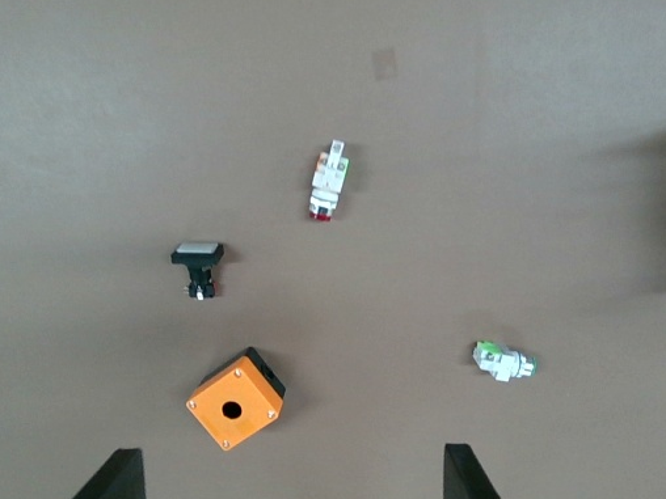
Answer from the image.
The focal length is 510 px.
The picture puts pixel column 390, row 359 at a depth of 0.591 m.
Measured from the camera, pixel column 396, row 29 is 0.521 m away.
A string stretched from pixel column 45, row 329 to pixel column 650, row 411 would measure 0.727 m.
The picture puts pixel column 45, row 329 at a depth of 0.603 m.
Seen from the camera, pixel column 650, row 411 lies at a depth of 0.589 m.
The distance separating pixel column 487, row 87 and pixel column 664, row 297 is roughly 0.307 m.
